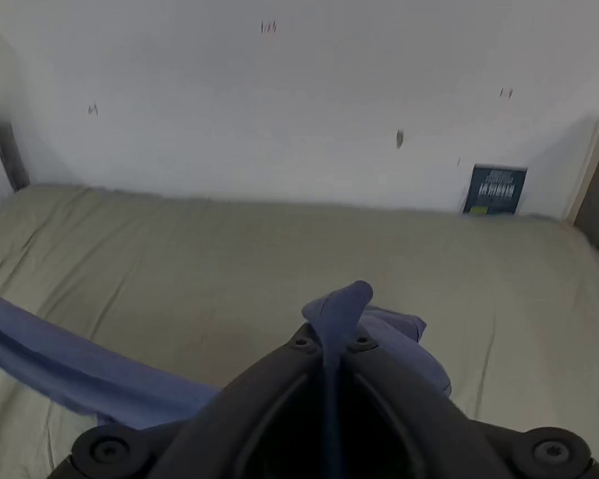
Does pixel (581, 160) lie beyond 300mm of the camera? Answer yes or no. Yes.
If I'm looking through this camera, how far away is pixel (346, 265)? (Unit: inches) Close to 25.7in.
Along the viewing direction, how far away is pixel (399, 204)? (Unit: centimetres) 87.7cm from the camera.
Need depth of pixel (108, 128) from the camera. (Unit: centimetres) 89.2cm or so.
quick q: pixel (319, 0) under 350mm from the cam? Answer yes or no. No.
